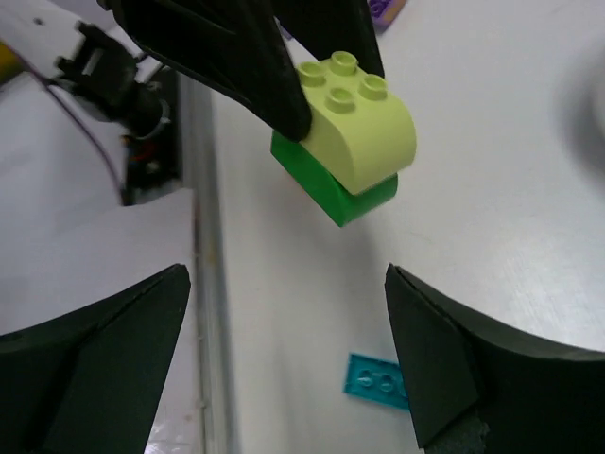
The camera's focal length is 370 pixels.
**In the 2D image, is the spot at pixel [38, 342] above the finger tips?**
no

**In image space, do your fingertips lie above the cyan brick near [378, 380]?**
yes

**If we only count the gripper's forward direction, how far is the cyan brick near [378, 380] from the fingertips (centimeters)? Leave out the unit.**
1

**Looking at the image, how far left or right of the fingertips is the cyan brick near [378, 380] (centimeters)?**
6 right

